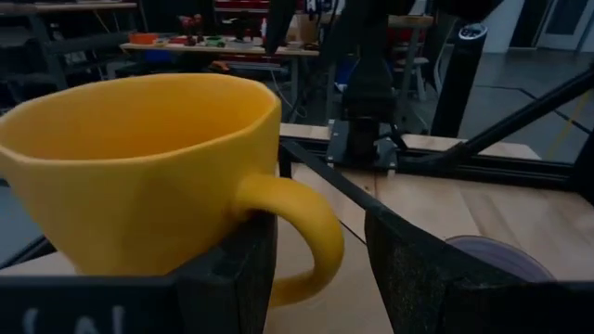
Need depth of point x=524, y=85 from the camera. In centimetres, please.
It's about 422.8 cm away.
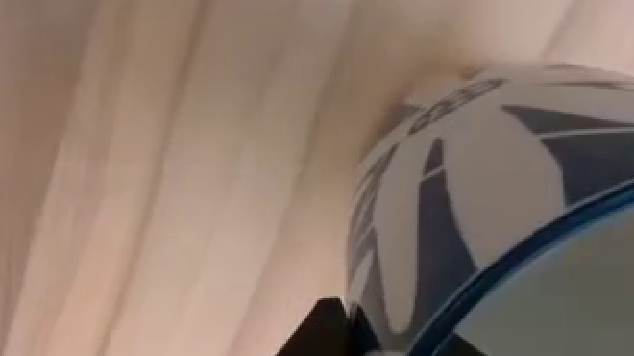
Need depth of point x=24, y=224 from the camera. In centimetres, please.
It's about 16.9 cm away.
